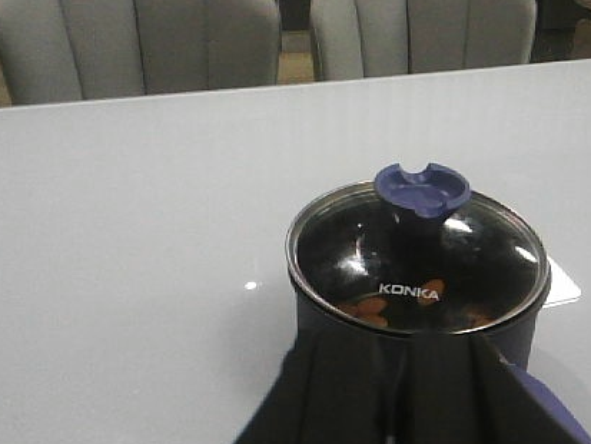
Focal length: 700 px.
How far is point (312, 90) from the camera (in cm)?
96.4
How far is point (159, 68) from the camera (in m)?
1.379
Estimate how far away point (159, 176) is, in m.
0.730
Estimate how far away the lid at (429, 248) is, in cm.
46.7
